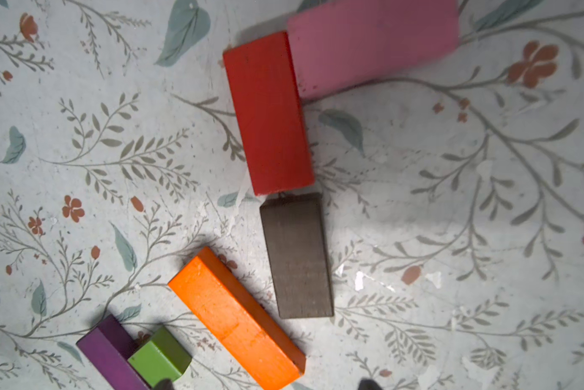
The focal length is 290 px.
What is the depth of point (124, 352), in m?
0.197
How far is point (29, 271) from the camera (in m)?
0.207
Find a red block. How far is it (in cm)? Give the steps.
Location: (258, 62)
Opposite edges: (237, 120), (300, 108)
Span in pixels = √((300 - 237)² + (120 - 108)²) = 64 px
Real span ≈ 2.9 cm
Depth = focal length × real span / span in pixels = 290 × 2.9 / 64 = 13.1 cm
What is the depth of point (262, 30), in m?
0.130
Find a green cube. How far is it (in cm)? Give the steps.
Location: (162, 360)
Opposite edges: (143, 377), (179, 343)
Span in pixels = √((179 - 143)² + (377 - 343)²) = 50 px
Real span ≈ 3.2 cm
Depth = focal length × real span / span in pixels = 290 × 3.2 / 50 = 18.6 cm
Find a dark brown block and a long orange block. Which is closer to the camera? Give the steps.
Dark brown block: at (292, 215), depth ≈ 13.7 cm
Long orange block: at (207, 287), depth ≈ 16.2 cm
Comparison: 13.7 < 16.2
Closer: dark brown block
